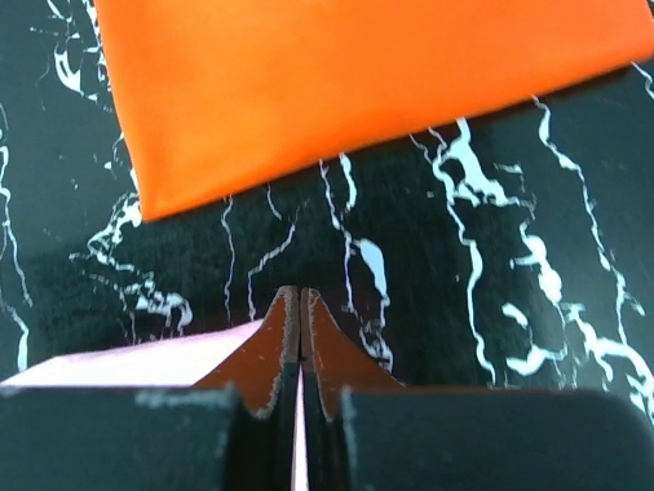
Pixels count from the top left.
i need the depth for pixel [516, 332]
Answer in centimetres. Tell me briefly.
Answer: Along the camera's viewing axis, pixel [516, 332] is 22.2 cm out.
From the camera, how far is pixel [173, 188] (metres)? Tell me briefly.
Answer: Measured from the camera, pixel [173, 188] is 0.238 m away.
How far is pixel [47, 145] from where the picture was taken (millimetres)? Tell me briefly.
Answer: Relative to the camera, pixel [47, 145] sits at a depth of 268 mm.
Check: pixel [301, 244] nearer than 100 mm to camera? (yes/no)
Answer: No.
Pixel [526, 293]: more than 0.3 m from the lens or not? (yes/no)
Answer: No.
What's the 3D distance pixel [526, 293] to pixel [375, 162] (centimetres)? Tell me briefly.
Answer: The actual distance between pixel [526, 293] and pixel [375, 162] is close to 8.8 cm.
